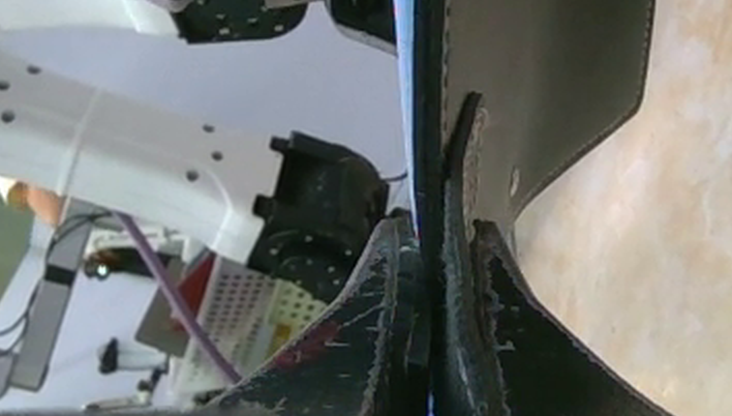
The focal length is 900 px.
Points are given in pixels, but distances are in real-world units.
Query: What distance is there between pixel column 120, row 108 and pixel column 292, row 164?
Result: 10.3 cm
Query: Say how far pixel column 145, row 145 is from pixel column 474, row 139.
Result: 40.8 cm
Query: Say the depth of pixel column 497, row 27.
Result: 14.3 cm
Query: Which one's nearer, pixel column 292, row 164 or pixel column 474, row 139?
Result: pixel column 474, row 139
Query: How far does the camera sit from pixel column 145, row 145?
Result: 52.3 cm
